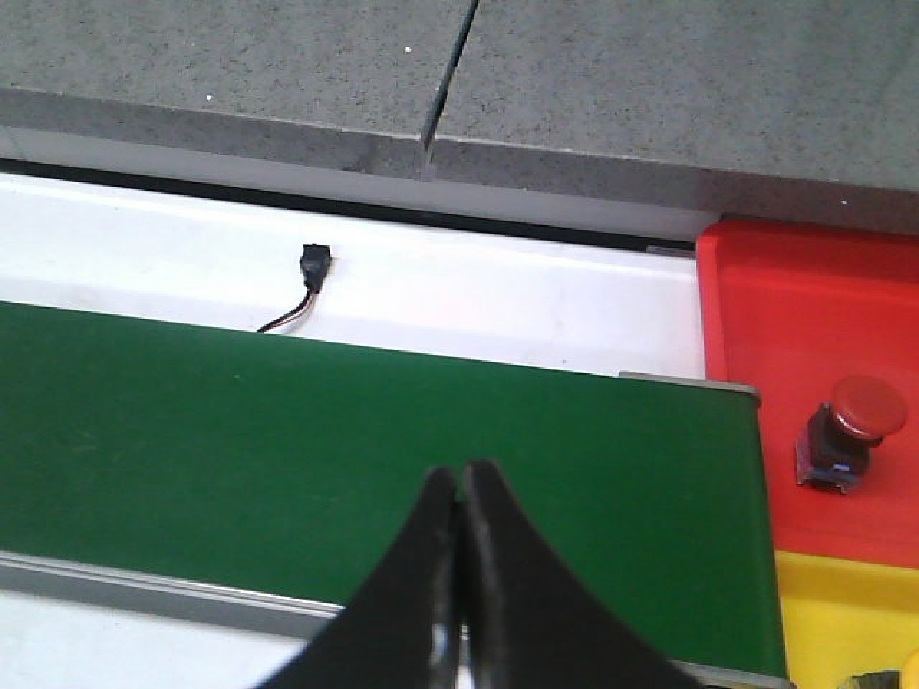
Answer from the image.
Query: In order to align with the red button @ 869,409, should the arm translate left or right? Reply in plain English.
Result: Compared with the jaws, the red button @ 869,409 is off to the right.
Query: In order to align with the yellow tray @ 850,613, should the arm translate left or right? Reply in plain English.
Result: Compared with the jaws, the yellow tray @ 850,613 is off to the right.
Query: How far must the jaws travel forward to reach the level of the red button @ 869,409? In centimetres, please. Round it. Reply in plain English.
Result: Only counting the approach direction, the red button @ 869,409 is forward of the fingertip plane by 23cm.
Query: Report the distance the yellow tray @ 850,613 lies ahead of the fingertips along the gripper's heading. In centimetres, please. Round it. Reply in plain English.
Result: The fingertips would draw level with the yellow tray @ 850,613 after a forward move of 20cm.
Query: Figure out if the end effector must move up or down in its own image frame to point at the yellow tray @ 850,613. Reply in plain English.
Result: Seen from the hand camera, aiming at the yellow tray @ 850,613 calls for a shift down.
